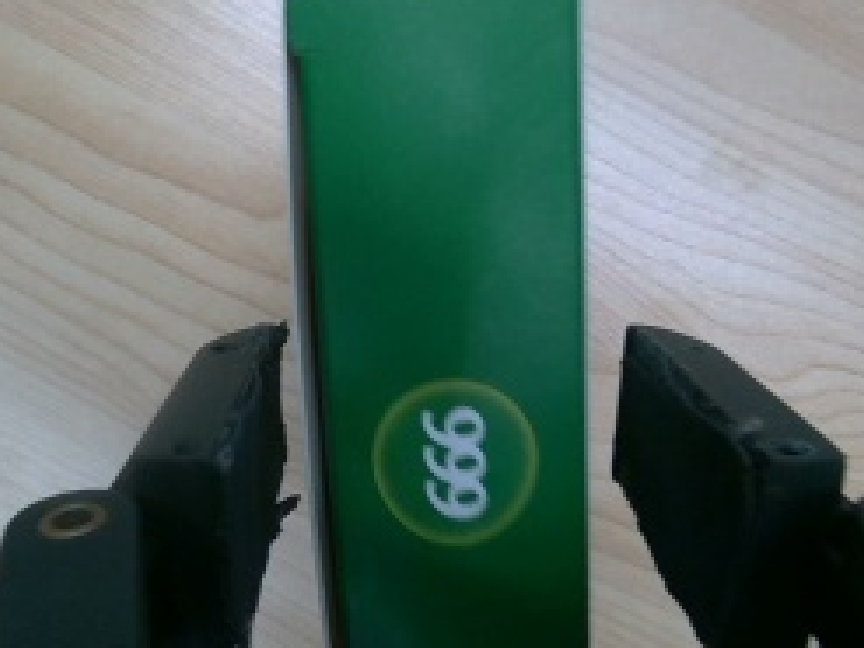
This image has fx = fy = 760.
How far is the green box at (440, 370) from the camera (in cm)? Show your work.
Real span ≈ 2.9 cm
Opposite edges: (311, 372), (583, 368)
Span in the image = sqrt((583 - 311)^2 + (372 - 368)^2) = 272 px
Depth = focal length * real span / span in the image = 760 * 2.9 / 272 = 8.1 cm
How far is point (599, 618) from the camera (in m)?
0.229
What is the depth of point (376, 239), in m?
0.080
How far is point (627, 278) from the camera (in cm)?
21.5
